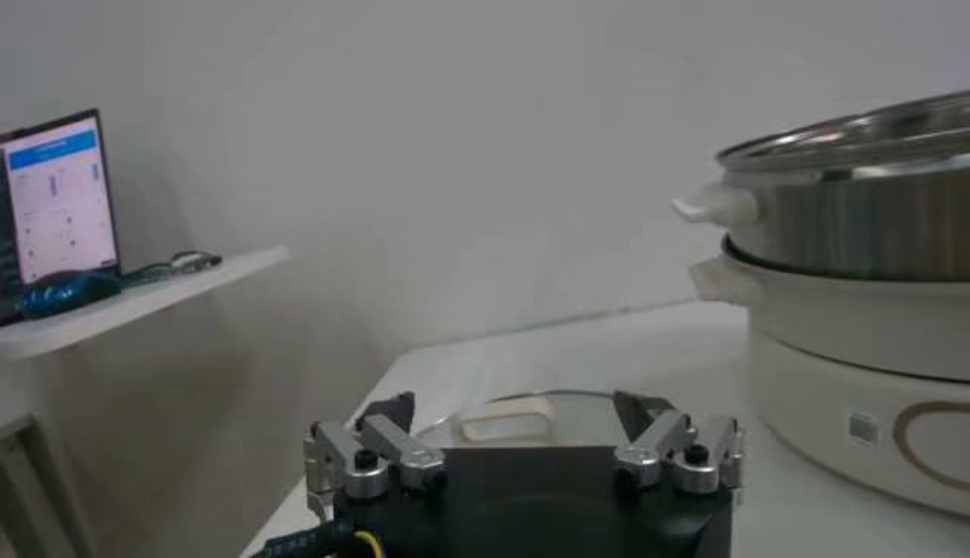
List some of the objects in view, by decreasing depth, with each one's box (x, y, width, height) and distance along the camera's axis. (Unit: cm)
- laptop: [0, 109, 120, 187]; 72.7 cm
- white wall shelf: [0, 246, 289, 115]; 37.8 cm
- white electric steamer pot: [673, 92, 297, 424]; 27.3 cm

